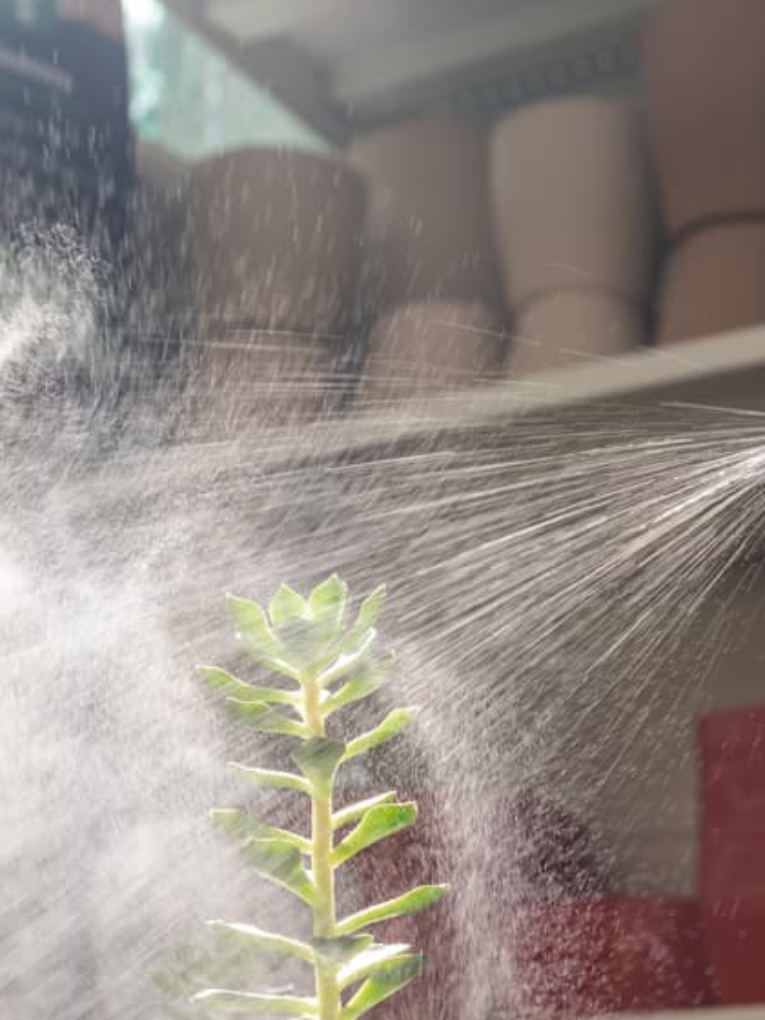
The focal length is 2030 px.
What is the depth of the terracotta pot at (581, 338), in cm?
118.6
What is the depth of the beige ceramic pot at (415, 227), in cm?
121.8
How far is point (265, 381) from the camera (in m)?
1.14
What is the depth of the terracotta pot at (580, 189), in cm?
120.2
